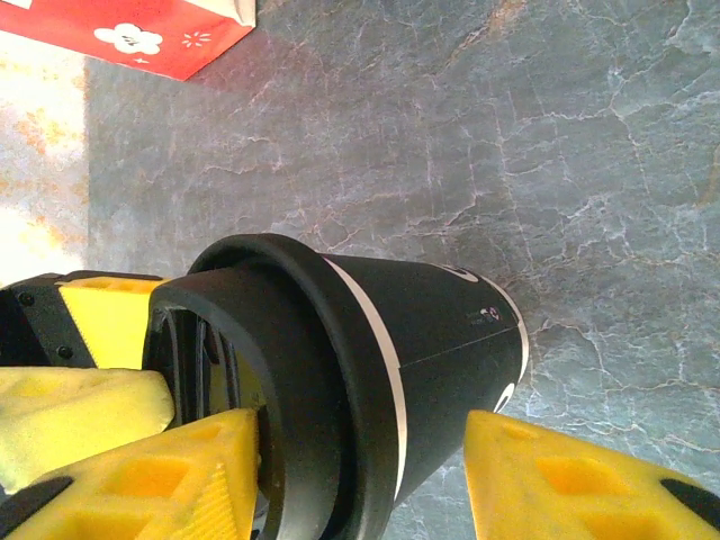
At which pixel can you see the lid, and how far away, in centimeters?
[281, 370], 8.4 centimeters

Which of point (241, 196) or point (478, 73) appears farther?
point (241, 196)

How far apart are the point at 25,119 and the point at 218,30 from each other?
17.29 inches

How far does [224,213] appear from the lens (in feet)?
1.068

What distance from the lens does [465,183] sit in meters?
0.189

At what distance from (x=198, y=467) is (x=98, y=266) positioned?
560mm

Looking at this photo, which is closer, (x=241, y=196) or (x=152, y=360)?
(x=152, y=360)

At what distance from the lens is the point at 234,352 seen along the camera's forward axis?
98 mm

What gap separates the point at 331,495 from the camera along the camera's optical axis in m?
0.087

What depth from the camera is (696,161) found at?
13.4 cm

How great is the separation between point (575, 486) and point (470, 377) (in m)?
0.054

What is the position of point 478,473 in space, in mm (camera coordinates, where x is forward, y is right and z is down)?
(83, 22, 39)

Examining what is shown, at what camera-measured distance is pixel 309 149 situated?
0.843 ft

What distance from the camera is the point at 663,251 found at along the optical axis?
14.1cm

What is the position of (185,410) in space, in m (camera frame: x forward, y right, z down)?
(0.116, -0.048, 0.038)

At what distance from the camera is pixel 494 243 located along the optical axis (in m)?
0.181

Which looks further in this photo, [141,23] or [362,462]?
[141,23]

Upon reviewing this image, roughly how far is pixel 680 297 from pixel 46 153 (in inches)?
27.87
